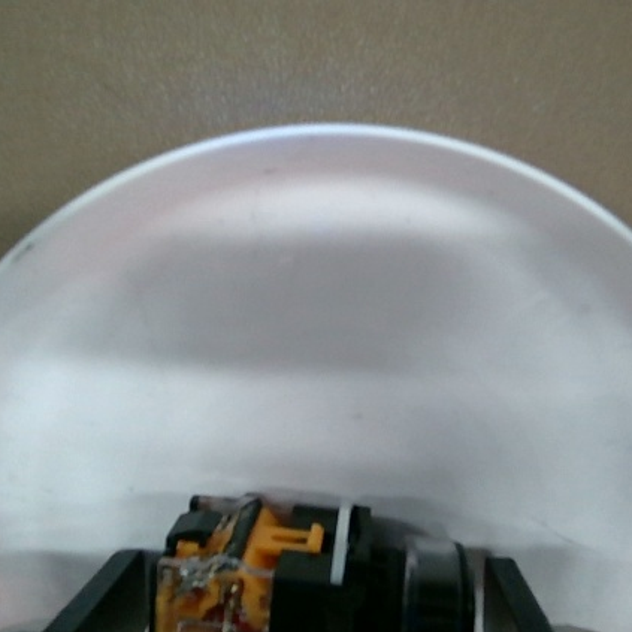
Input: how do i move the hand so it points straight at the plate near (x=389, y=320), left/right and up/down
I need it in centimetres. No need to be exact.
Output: 2 centimetres right and 7 centimetres up.
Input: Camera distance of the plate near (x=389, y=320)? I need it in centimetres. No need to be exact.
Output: Roughly 13 centimetres.
